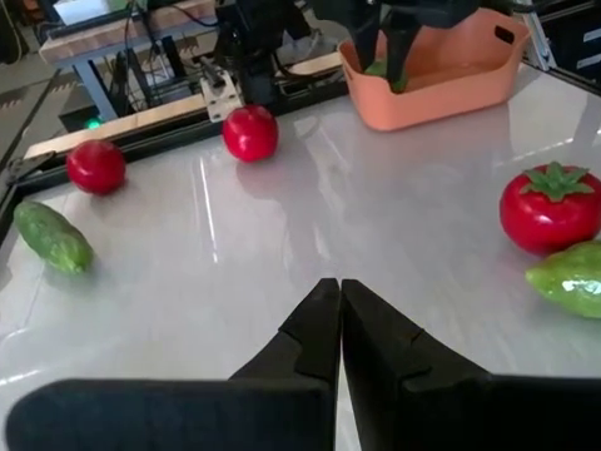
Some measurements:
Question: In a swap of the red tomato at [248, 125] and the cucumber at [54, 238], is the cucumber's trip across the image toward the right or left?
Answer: right

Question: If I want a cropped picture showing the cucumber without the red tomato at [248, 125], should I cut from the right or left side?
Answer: right

